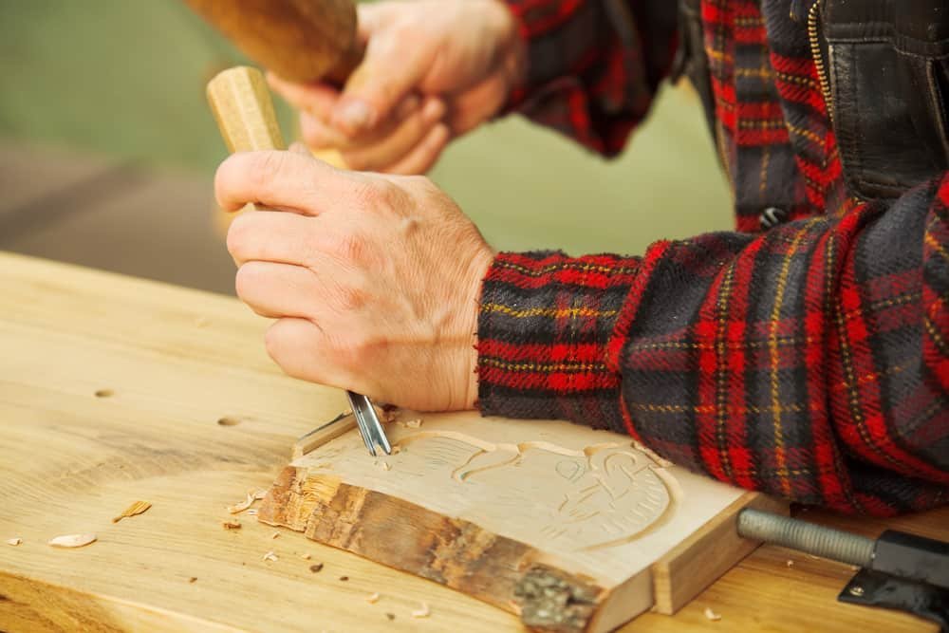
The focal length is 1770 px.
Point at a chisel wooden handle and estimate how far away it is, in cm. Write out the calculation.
Location: (243, 113)
Edges: (235, 67), (260, 208)
Span in pixels = √((260 - 235)² + (208 - 67)²) = 143 px
True span ≈ 6.6 cm
Distance from the camera = focal length · true span / span in pixels = 1770 · 6.6 / 143 = 81.7 cm
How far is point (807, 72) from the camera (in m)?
0.811
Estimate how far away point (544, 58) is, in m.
1.115
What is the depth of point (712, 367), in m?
0.723
